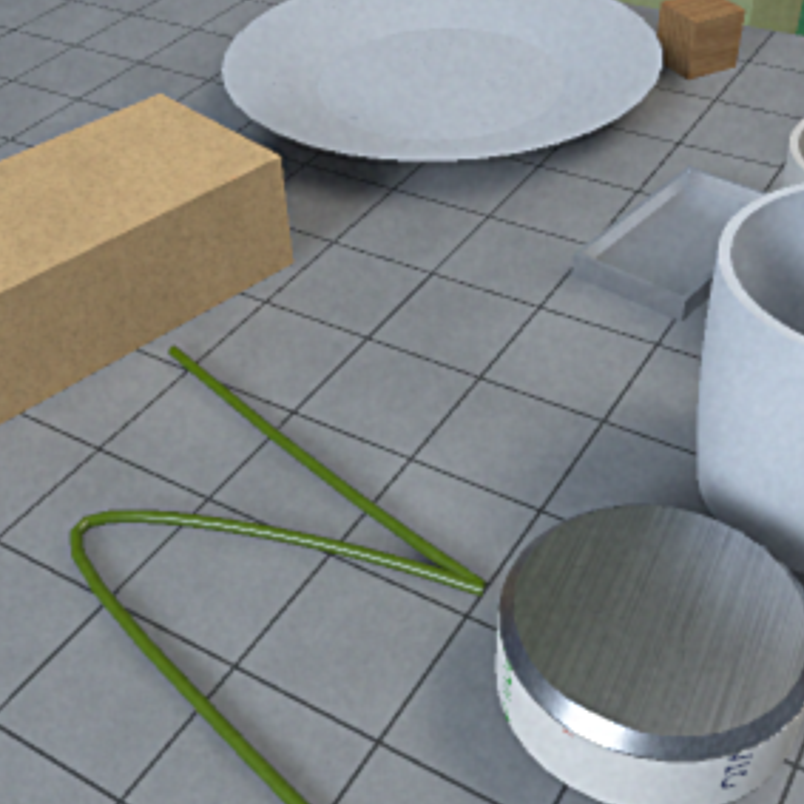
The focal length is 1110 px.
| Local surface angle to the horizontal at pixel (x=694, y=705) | 0 degrees |
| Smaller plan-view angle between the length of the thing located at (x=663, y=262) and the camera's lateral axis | 49 degrees |
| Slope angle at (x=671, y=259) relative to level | 0 degrees |
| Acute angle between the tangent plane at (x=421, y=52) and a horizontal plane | 0 degrees |
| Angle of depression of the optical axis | 41 degrees |
